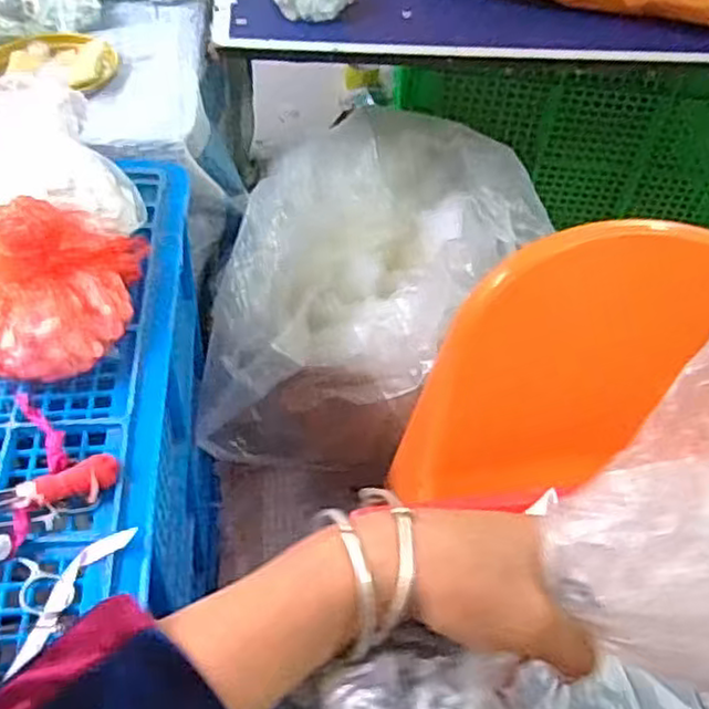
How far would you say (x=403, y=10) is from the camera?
930 mm

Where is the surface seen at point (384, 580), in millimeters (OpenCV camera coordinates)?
(12, 94, 317)

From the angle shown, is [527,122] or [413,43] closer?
[413,43]

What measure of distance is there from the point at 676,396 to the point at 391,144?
793 millimetres

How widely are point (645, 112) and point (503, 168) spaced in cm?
35.6

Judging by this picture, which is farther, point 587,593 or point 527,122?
point 527,122

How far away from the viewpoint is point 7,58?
0.799m

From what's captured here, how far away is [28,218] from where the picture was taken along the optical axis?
51.4 centimetres

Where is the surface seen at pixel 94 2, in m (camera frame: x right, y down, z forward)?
(-0.313, -0.424, 0.887)

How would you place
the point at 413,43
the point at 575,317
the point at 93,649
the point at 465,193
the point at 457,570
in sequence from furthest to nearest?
the point at 465,193, the point at 413,43, the point at 575,317, the point at 457,570, the point at 93,649

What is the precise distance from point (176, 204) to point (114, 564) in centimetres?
36.5

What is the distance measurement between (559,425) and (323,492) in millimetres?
532

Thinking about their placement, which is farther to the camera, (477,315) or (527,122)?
(527,122)

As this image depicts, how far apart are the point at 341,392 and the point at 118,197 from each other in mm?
348

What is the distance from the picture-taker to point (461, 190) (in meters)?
1.050

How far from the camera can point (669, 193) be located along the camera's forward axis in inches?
50.82

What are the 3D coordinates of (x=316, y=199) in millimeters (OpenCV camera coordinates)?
(-45, -184, 888)

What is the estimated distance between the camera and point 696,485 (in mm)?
332

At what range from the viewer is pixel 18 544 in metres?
0.471

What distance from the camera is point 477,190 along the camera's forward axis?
3.340 feet

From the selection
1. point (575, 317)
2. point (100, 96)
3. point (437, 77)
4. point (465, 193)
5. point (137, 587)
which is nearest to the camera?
point (137, 587)

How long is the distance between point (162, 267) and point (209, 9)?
41.6cm

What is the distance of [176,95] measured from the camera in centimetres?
81.6
